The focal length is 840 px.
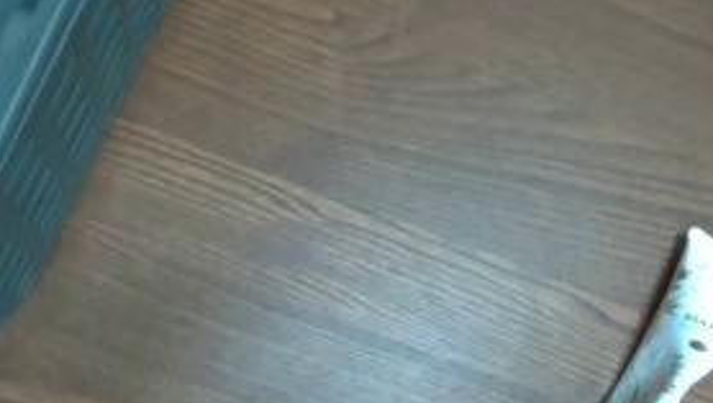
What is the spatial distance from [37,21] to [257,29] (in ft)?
1.03

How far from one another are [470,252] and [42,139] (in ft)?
0.96

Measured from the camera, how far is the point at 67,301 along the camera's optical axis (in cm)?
49.9

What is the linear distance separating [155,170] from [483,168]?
8.28 inches

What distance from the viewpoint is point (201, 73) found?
540 mm

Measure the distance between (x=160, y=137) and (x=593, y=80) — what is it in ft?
0.97

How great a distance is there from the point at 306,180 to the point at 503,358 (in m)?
0.17

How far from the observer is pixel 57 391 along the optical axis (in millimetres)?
487

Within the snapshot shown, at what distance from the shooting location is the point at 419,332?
522 millimetres

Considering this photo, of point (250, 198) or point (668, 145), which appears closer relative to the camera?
point (250, 198)

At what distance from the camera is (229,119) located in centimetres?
53.6

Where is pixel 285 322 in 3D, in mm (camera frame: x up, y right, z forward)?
(-73, -42, 513)

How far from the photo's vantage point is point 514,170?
1.821ft

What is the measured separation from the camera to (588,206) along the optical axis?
0.56 meters

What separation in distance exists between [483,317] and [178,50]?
0.850 ft

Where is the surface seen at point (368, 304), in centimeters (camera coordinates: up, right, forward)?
(-6.4, 0.8, 52.2)

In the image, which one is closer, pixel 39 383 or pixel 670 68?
pixel 39 383

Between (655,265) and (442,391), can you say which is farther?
(655,265)

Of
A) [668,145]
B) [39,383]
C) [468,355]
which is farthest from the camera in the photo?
[668,145]

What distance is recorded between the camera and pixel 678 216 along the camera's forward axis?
0.56 metres

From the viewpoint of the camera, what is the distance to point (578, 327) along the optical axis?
0.54m

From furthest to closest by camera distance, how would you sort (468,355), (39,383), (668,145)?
1. (668,145)
2. (468,355)
3. (39,383)

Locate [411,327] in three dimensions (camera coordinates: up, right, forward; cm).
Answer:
(-7.9, 3.6, 52.3)
